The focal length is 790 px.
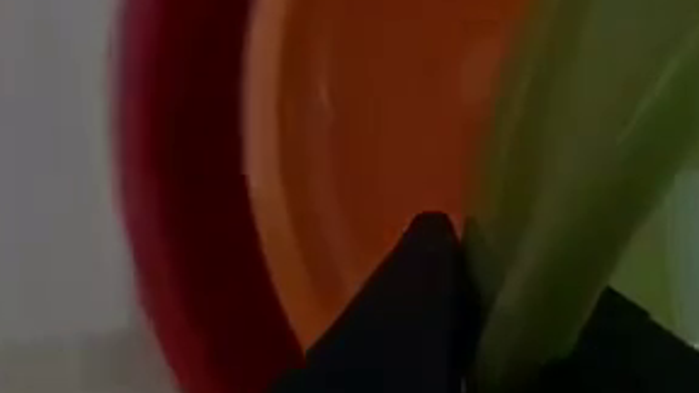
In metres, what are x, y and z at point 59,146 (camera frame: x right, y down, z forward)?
(-0.092, -0.016, 0.253)

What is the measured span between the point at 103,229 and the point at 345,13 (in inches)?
4.59

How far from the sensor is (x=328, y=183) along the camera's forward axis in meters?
0.180

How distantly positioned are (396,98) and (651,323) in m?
0.126

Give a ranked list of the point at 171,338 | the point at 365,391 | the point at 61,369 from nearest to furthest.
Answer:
the point at 365,391, the point at 171,338, the point at 61,369

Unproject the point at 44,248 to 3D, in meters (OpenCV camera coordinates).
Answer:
(-0.094, 0.015, 0.251)

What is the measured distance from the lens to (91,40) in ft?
0.841

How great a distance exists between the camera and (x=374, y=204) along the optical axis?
18.7cm

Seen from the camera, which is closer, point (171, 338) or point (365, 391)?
point (365, 391)

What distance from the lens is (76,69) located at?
0.255 m

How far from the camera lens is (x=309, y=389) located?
0.206 ft

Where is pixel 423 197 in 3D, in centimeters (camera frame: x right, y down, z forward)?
(1.9, 0.0, 19.6)

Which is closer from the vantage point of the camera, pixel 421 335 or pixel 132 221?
pixel 421 335

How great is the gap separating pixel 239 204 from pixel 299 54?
0.036 meters

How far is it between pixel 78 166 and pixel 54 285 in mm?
37

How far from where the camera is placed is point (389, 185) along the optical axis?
0.625ft

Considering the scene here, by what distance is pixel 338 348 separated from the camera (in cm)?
6.9

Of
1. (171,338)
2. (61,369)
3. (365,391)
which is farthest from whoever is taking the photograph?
(61,369)

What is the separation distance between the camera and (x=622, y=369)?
0.065 m

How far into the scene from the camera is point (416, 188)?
19.5cm

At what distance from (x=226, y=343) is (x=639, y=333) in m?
0.102

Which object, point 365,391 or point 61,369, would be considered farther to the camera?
point 61,369
